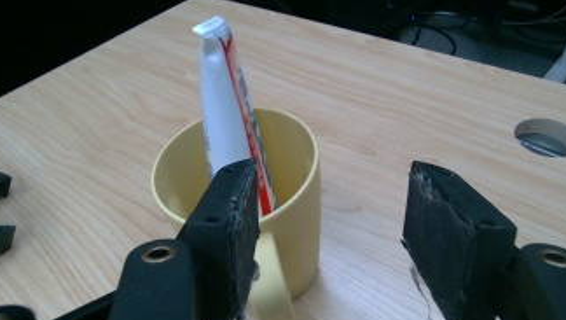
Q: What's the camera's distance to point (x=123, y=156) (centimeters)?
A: 37.1 cm
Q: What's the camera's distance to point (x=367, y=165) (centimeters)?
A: 31.7 cm
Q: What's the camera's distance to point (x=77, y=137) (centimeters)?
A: 40.4 cm
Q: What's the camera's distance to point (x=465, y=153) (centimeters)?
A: 31.1 cm
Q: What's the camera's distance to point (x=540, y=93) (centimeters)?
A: 35.1 cm
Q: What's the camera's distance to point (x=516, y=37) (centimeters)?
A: 163.1 cm
